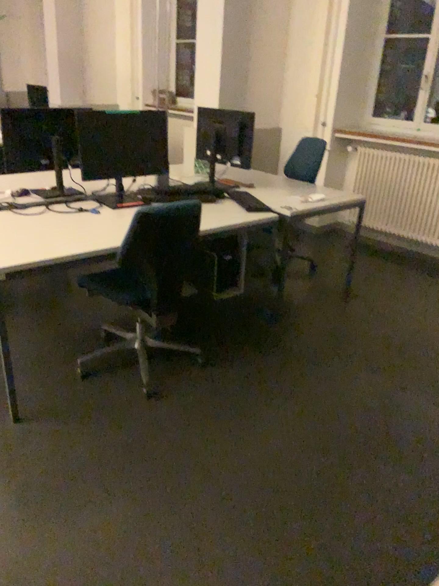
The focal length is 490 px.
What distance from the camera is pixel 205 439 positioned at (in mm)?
2119

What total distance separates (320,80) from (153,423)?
3723 mm

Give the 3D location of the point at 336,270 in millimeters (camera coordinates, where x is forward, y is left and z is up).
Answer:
(4051, -980, 137)

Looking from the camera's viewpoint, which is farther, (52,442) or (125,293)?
(125,293)

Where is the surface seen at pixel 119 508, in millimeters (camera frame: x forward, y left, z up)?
(1760, 361, -802)

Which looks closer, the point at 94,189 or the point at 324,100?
the point at 94,189

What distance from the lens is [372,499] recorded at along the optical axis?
6.11 feet

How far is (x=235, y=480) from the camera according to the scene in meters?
1.91

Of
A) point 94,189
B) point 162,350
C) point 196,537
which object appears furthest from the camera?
point 94,189

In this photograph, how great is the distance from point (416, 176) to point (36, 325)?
11.2ft

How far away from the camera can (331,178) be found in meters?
4.86

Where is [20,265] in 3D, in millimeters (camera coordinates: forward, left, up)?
(1949, 794, 84)

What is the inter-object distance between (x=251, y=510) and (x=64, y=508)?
678 millimetres

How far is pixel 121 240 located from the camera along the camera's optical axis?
2.20 metres

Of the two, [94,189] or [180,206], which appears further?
[94,189]

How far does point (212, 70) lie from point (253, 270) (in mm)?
2086

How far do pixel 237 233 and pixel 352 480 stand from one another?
1.62 metres

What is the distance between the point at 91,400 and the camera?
7.62 ft

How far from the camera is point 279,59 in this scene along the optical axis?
4.65 m

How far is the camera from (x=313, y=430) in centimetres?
221

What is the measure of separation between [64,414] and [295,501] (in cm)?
109

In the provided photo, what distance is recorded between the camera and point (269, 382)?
2547 millimetres

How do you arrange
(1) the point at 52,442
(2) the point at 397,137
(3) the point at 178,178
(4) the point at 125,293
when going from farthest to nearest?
(2) the point at 397,137, (3) the point at 178,178, (4) the point at 125,293, (1) the point at 52,442
